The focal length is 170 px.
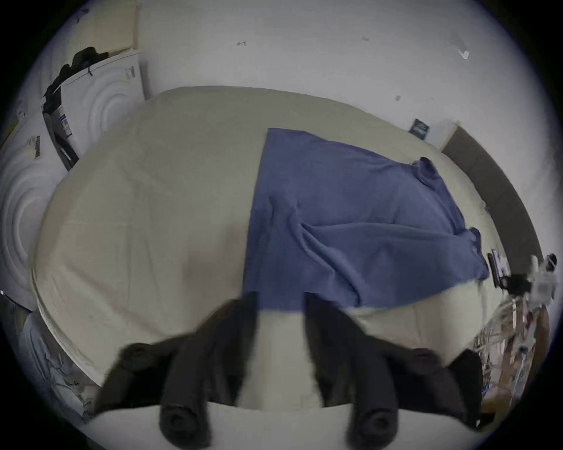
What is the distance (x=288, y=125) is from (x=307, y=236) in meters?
0.34

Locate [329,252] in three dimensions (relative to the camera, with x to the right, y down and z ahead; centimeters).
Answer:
(5.9, 3.4, 20.1)

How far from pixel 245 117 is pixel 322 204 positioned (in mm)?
341

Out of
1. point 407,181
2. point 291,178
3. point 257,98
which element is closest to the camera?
point 291,178

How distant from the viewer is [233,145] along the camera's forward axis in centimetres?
30.1

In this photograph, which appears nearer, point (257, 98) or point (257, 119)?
point (257, 119)

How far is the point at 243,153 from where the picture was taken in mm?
289

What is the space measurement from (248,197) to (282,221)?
0.208 ft

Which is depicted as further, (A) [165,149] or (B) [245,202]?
(A) [165,149]

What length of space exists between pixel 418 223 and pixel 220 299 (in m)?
0.39

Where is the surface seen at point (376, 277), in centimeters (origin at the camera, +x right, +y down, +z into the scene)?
(13.2, 7.2, 20.0)

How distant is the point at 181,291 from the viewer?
6.05 inches

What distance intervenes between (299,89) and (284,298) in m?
1.04

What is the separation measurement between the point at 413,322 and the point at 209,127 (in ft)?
1.88

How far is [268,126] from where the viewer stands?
37.1 centimetres

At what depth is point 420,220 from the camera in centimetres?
28.5

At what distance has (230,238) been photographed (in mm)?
199

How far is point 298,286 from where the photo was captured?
0.591 feet

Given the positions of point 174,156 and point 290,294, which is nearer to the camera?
point 290,294

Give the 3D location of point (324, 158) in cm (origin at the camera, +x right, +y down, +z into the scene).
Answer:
(8.9, -14.1, 32.1)

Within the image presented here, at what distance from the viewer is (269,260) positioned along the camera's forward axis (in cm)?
19.2

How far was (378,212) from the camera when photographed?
265 mm

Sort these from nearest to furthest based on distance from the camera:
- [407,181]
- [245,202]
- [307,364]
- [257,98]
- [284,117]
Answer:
[307,364], [245,202], [407,181], [284,117], [257,98]
